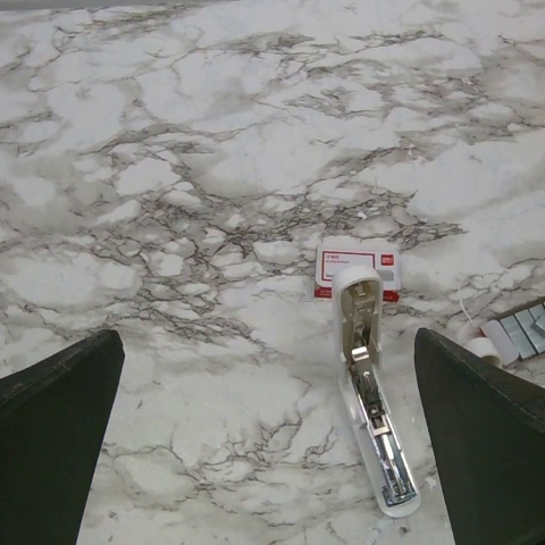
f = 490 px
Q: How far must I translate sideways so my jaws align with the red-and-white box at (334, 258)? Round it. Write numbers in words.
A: Right: four centimetres.
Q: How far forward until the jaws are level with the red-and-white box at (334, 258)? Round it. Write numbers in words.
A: Nineteen centimetres.
